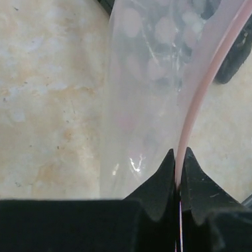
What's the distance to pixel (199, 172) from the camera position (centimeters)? ~10.8 centimeters
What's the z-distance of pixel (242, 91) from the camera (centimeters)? ~50.8 centimeters
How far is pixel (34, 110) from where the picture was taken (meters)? ~0.336 meters
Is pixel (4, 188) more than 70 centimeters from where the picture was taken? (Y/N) N
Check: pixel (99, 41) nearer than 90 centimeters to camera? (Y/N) Y
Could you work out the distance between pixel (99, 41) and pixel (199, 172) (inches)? ~12.3 inches
